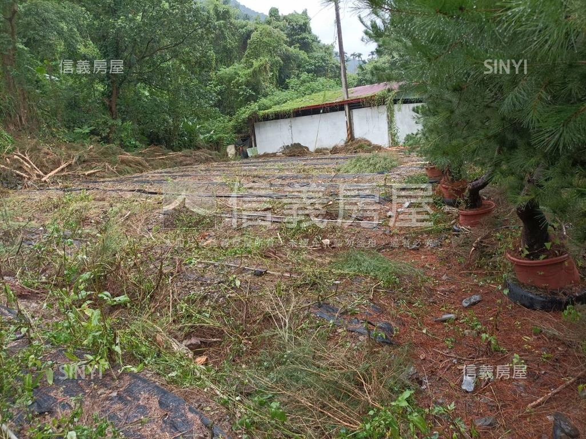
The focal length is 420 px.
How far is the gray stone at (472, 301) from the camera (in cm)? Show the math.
Opposite edges: (462, 305), (481, 296)
Real size ≈ 15.7 cm
Apparent size = √((481 - 462)² + (305 - 296)²) = 21 px
Distance from the camera = focal length × real size / apparent size = 420 × 15.7 / 21 = 314.0 cm
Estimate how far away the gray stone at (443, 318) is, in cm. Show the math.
Opposite edges: (434, 321), (455, 315)
Real size ≈ 15.1 cm
Apparent size = √((455 - 434)² + (321 - 315)²) = 22 px
Distance from the camera = focal length × real size / apparent size = 420 × 15.1 / 22 = 288.3 cm
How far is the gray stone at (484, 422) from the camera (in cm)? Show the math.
Opposite edges: (474, 421), (496, 421)
Real size ≈ 10.3 cm
Apparent size = 496 - 474 = 22 px
Distance from the camera = focal length × real size / apparent size = 420 × 10.3 / 22 = 196.6 cm
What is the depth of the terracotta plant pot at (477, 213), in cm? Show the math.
Opposite edges: (458, 220), (495, 206)
Real size ≈ 40.7 cm
Apparent size = √((495 - 458)² + (220 - 206)²) = 40 px
Distance from the camera = focal length × real size / apparent size = 420 × 40.7 / 40 = 427.4 cm
